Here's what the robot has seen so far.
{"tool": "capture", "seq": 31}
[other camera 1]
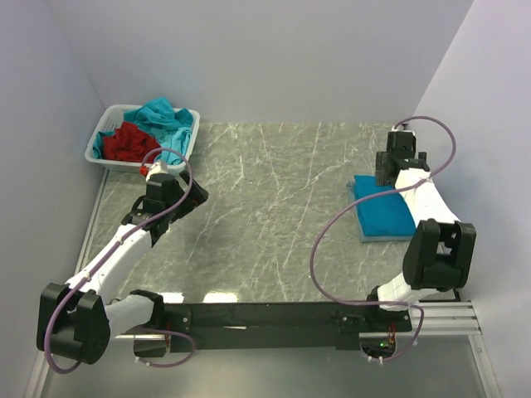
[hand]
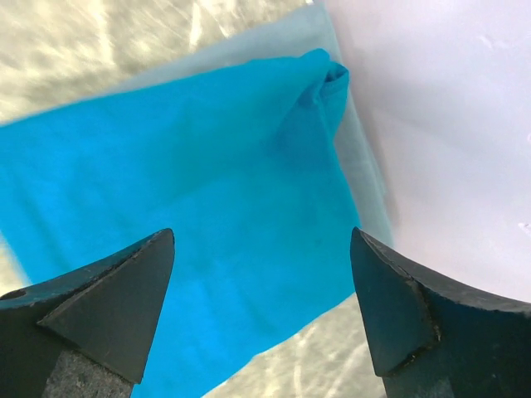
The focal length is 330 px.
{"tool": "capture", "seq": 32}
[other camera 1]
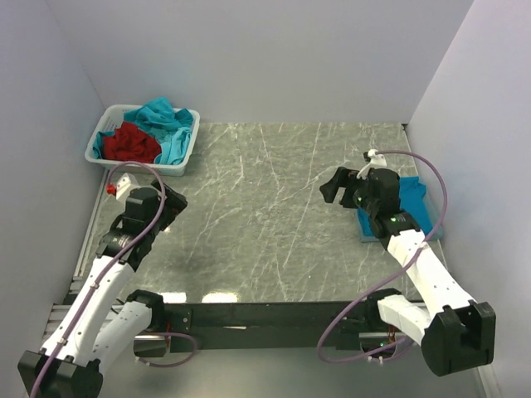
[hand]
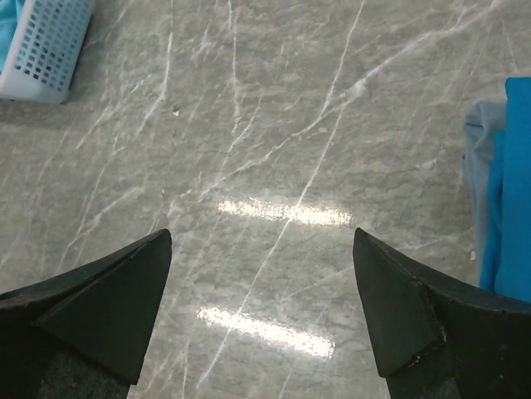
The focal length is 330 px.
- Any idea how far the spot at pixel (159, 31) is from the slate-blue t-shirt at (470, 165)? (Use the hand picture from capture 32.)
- Around 44.1 cm.
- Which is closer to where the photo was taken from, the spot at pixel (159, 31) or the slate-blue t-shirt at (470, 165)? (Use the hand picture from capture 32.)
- Looks like the slate-blue t-shirt at (470, 165).
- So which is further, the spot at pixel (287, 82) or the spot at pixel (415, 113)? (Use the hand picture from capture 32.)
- The spot at pixel (287, 82), I'd say.
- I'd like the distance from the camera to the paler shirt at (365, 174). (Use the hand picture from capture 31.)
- Approximately 29.1 cm.
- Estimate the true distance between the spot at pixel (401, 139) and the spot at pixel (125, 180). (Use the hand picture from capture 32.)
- Close to 35.1 cm.
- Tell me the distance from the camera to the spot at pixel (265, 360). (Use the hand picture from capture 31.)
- 31.9 cm from the camera.
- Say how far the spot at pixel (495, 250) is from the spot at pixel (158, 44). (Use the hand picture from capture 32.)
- Somewhere around 47.2 cm.
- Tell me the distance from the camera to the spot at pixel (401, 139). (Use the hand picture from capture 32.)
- Maybe 30.0 cm.
